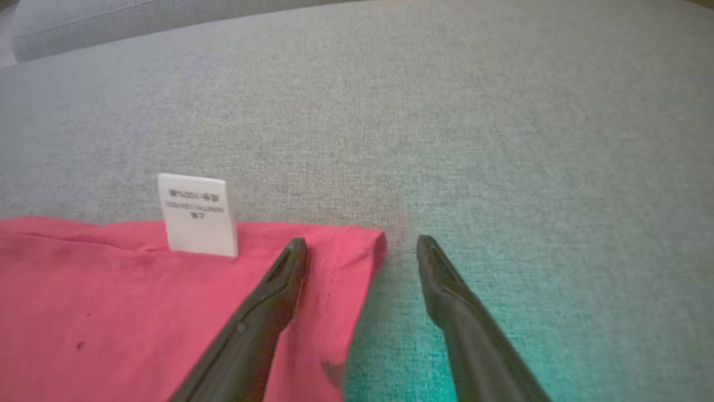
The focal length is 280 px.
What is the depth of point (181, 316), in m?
0.10
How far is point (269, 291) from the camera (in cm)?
8.0
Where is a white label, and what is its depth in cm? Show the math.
Position in the image: (198, 214)
Opposite edges: (162, 215), (231, 215)
Size in the image = 231 - 162 = 69 px
Physical size ~ 2.6 cm
Depth = focal length * physical size / size in the image = 280 * 2.6 / 69 = 10.6 cm
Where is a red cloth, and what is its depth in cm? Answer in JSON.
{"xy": [112, 312], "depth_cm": 10.4}
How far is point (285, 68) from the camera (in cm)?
16.8
